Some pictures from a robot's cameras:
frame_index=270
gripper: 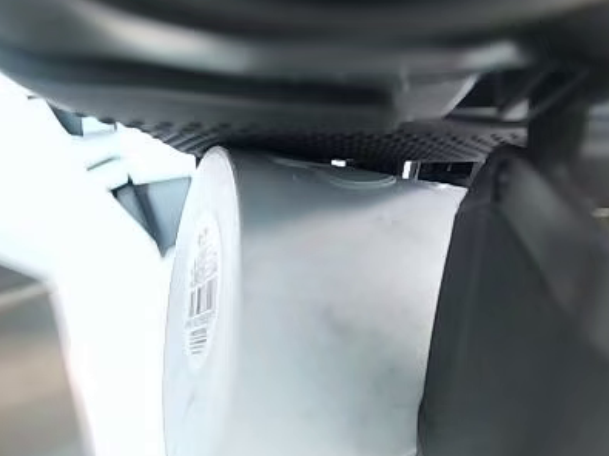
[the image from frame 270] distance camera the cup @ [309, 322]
7.2 cm
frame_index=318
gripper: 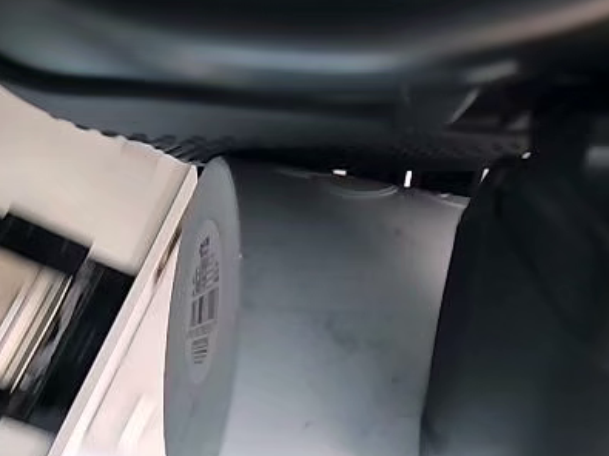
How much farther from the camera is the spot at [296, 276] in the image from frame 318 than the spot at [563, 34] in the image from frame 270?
2.1 cm
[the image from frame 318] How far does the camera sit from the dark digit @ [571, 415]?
4.8 cm
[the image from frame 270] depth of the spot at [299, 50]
5.4 cm
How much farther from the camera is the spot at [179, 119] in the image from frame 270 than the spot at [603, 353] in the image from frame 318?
2.6 cm
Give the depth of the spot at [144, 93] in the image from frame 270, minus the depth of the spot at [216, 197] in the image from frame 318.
-2.0 cm
